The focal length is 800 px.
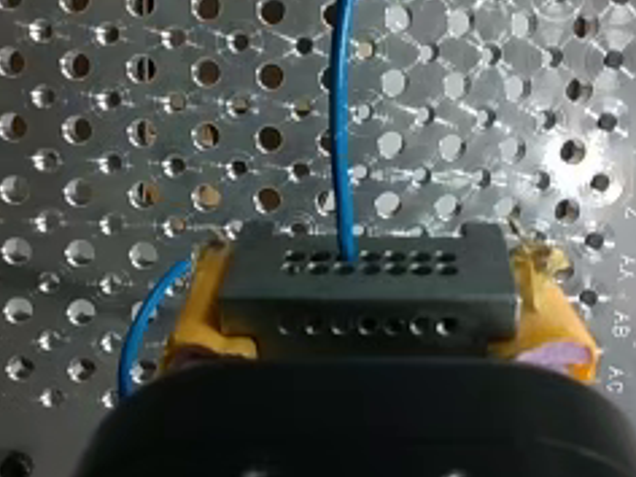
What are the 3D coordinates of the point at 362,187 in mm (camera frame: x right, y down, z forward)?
(15, -17, 267)

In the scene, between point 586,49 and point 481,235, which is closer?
point 481,235

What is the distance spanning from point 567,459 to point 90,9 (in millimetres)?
223

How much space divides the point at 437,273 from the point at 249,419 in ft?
0.155

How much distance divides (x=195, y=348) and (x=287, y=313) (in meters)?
0.014

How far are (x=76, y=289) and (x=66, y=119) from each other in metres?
0.056

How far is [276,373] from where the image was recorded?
87 millimetres

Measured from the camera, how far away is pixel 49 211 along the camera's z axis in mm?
268

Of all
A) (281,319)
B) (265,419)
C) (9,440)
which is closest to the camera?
(265,419)

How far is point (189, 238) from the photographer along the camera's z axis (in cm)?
27.0

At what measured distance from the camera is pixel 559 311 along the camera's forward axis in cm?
12.0

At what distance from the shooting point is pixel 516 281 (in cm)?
11.8

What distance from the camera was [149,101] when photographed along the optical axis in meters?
0.261

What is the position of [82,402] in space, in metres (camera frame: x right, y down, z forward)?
(-0.080, 0.056, 0.281)

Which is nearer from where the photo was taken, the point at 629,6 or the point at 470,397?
the point at 470,397

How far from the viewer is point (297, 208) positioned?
268mm

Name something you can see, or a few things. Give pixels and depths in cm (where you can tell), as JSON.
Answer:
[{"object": "dark connector", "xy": [362, 287], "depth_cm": 11.7}, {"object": "thin blue cable", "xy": [340, 68]}]

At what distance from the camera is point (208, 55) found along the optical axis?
0.258 metres
